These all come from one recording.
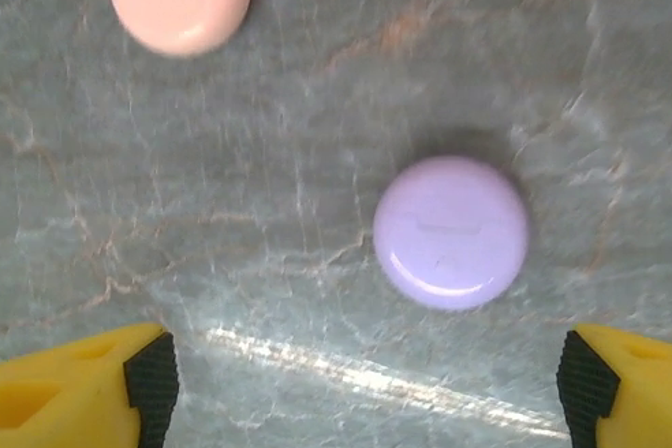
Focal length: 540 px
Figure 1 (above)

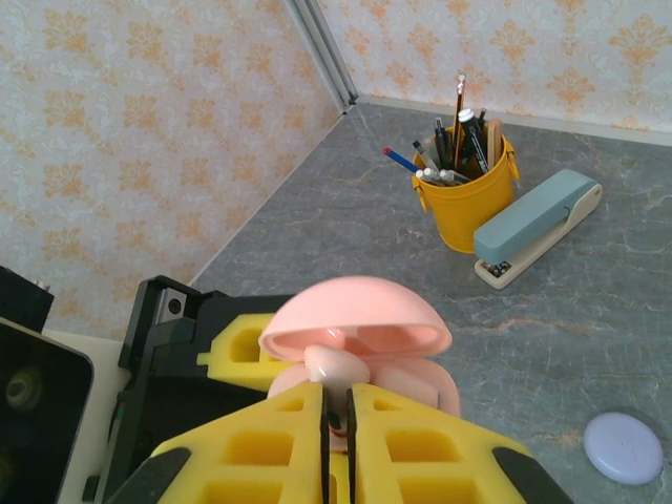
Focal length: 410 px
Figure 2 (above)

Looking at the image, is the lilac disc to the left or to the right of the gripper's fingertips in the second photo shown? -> Right.
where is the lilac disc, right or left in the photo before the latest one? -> Right.
